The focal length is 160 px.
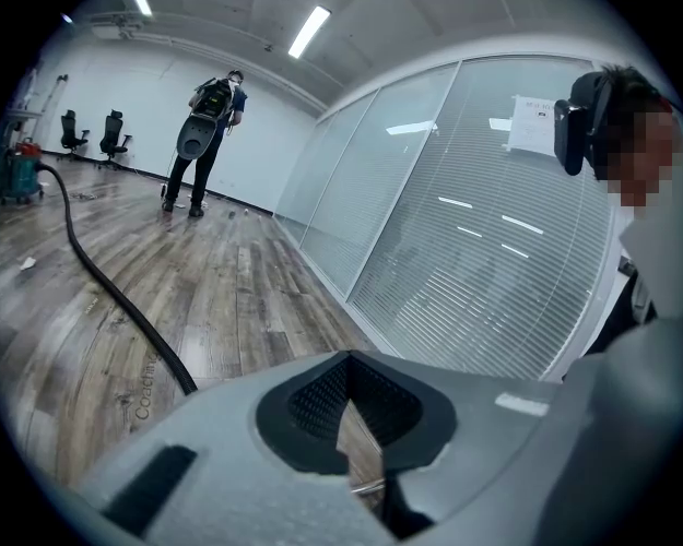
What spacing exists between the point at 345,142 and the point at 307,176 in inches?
36.22

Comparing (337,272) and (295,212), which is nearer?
(337,272)

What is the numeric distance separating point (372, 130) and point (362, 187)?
0.756 meters

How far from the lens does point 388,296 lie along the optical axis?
3.252ft

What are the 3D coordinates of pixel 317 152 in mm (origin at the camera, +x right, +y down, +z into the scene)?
(-411, -2031, 2428)

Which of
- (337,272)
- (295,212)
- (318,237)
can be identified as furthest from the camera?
(295,212)

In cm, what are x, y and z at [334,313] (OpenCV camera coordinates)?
(-4.3, 26.9, 106.5)

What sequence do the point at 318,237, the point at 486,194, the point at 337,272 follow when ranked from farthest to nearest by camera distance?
the point at 318,237 > the point at 337,272 > the point at 486,194

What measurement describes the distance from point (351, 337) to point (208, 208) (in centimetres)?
260.2

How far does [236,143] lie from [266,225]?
212.2cm

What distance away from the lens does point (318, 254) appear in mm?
1689

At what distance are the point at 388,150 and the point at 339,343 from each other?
1.515 metres

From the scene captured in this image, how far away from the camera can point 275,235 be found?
2271mm

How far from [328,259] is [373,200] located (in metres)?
0.656

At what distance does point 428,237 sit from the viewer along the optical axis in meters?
0.861

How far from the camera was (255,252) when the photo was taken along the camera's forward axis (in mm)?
1364

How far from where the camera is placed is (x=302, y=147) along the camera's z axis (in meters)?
3.285

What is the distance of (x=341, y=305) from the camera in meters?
1.221

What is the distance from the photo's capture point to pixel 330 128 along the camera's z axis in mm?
2294

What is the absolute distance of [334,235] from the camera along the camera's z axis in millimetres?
1532

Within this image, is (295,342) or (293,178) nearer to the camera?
(295,342)

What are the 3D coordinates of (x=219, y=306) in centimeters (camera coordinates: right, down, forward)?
(-54.4, 14.6, 63.7)

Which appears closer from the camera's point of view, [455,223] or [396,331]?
[455,223]
